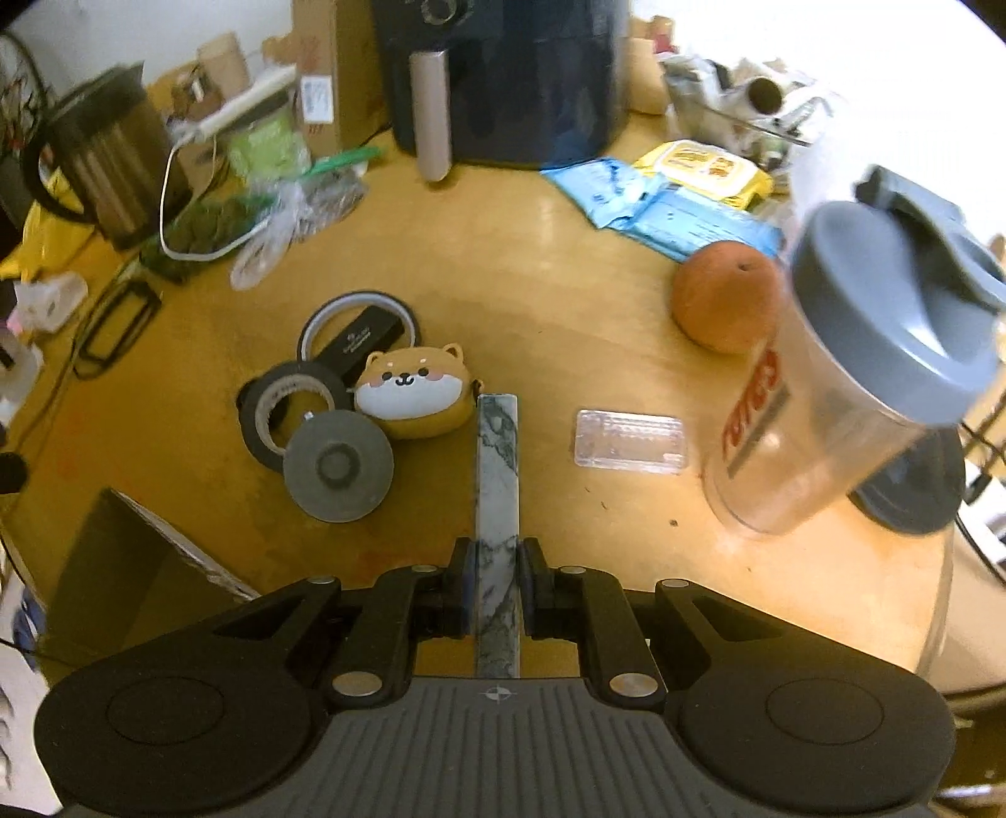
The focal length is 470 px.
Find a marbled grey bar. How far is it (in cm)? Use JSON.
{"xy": [497, 504], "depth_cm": 12.5}
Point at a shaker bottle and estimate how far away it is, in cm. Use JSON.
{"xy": [881, 350], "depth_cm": 10.0}
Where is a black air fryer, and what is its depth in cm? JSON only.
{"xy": [522, 84], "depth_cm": 34.7}
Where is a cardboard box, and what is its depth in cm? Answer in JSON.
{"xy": [340, 109], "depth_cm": 41.5}
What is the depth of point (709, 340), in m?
0.290
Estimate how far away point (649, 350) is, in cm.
31.1
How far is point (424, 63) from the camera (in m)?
0.301
